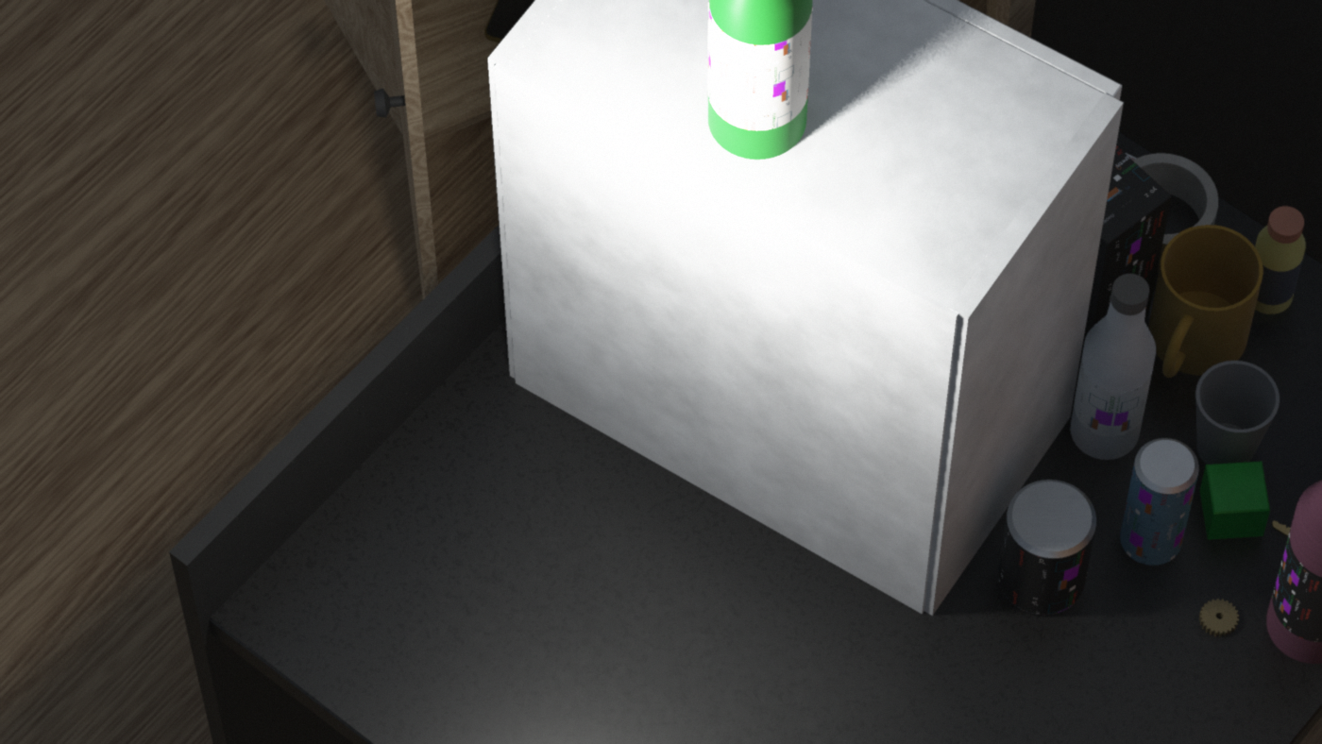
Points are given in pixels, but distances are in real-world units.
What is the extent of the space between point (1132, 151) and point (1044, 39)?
0.711 m

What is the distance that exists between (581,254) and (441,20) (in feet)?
4.286

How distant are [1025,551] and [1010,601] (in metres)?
0.099

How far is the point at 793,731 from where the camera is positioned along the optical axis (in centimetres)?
334.7

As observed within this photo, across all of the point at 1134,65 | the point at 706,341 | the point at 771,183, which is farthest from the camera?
the point at 1134,65

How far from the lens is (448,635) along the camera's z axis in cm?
339.4

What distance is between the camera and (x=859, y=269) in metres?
3.019

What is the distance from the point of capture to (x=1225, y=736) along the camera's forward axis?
3344mm

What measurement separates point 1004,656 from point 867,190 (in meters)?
0.522

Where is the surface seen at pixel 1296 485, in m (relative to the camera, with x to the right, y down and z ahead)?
(0.547, 0.098, 3.465)

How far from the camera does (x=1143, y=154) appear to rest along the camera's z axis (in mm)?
3641

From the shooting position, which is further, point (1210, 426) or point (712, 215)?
point (1210, 426)

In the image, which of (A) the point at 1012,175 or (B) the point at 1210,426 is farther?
(B) the point at 1210,426

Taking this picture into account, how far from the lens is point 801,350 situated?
3.170 m

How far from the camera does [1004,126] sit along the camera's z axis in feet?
10.093

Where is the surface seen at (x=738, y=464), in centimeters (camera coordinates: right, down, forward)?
(6.6, 7.8, 338.7)

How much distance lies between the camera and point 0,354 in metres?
4.314
